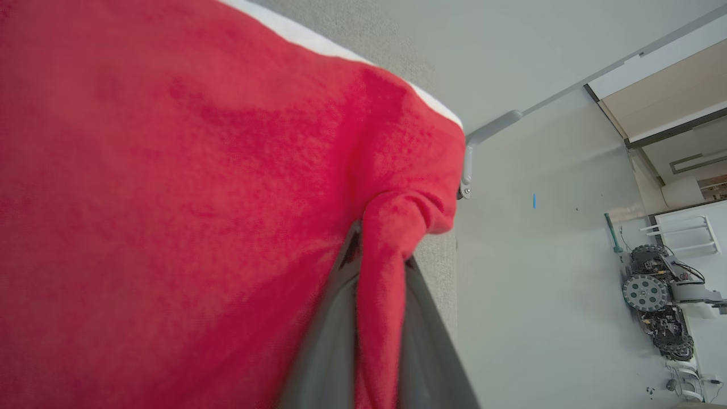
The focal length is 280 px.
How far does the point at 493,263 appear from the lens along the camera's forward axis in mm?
1033

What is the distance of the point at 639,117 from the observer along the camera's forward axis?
112.49 inches

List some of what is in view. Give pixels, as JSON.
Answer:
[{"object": "red garment", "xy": [170, 199]}]

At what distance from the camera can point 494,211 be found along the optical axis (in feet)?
3.694

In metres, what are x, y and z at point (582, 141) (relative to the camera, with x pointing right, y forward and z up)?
(1.714, 2.139, 0.483)

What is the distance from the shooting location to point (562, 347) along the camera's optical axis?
3.808 ft

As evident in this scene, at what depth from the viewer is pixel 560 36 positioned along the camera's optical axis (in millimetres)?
551

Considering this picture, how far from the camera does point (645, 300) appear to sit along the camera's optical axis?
1707 millimetres

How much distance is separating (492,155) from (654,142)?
10.955 ft

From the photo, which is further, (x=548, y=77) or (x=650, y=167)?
(x=650, y=167)

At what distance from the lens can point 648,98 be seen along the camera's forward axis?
2.660m

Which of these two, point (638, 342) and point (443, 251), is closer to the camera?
point (443, 251)

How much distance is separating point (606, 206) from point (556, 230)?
3.474 feet

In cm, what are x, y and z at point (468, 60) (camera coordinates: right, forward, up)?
(23.8, 62.5, 32.3)

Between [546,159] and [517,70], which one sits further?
[546,159]

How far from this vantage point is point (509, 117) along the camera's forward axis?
763 mm

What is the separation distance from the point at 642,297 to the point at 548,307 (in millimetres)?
1145

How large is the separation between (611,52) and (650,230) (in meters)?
3.129
